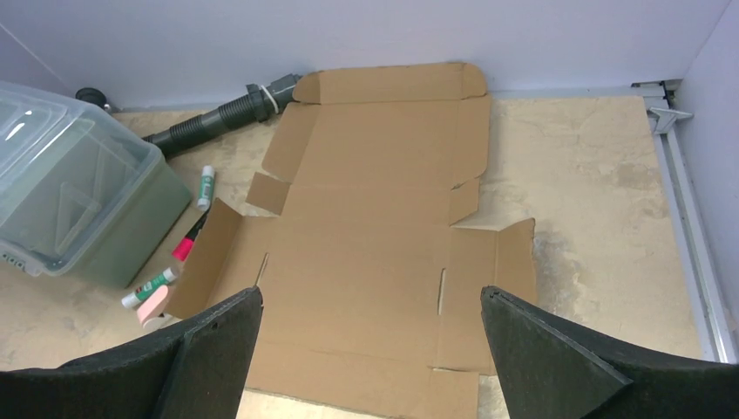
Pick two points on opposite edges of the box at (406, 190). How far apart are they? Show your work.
Actual size ≈ 54.5 cm
Opposite edges: (298, 398), (471, 66)
Apparent size = sqrt((471 - 298)^2 + (398 - 66)^2) = 374 px
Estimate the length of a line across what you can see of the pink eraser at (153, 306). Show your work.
Actual size ≈ 6.0 cm
Opposite edges: (139, 321), (171, 288)
Apparent size = sqrt((171 - 139)^2 + (321 - 288)^2) = 46 px
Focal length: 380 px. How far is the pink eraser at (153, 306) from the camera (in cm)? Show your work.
Depth = focal length * actual size / apparent size = 380 * 6.0 / 46 = 49.6 cm
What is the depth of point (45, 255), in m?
0.46
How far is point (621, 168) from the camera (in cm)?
50.4
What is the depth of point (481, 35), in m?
0.57
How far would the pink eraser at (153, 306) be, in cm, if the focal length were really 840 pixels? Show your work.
Depth = focal length * actual size / apparent size = 840 * 6.0 / 46 = 109.6 cm
